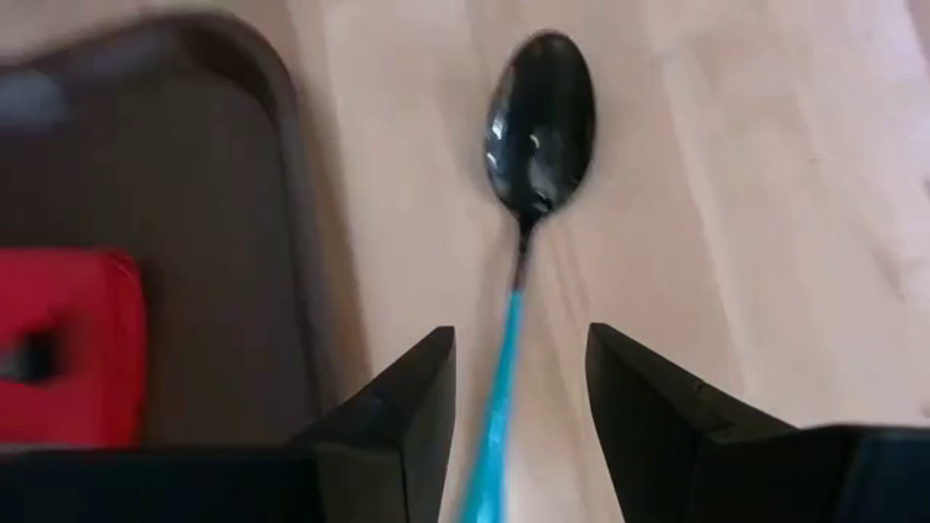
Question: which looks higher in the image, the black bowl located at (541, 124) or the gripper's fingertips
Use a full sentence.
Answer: In the image, the black bowl located at (541, 124) appears higher than the gripper's fingertips.

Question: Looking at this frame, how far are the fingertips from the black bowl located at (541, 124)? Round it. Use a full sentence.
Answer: From the fingertips, the distance to the black bowl located at (541, 124) comes to 9cm.

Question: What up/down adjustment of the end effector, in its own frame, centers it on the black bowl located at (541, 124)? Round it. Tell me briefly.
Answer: Move the gripper 4cm up.

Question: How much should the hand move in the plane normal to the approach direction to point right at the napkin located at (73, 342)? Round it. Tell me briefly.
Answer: It's 18cm to the left and 4cm down.

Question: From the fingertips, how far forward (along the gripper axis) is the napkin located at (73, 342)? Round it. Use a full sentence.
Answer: For the fingertips to be even with the napkin located at (73, 342), the arm must advance 7cm.

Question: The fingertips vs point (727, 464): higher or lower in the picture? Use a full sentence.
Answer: In the picture, the fingertips appear higher than point (727, 464).

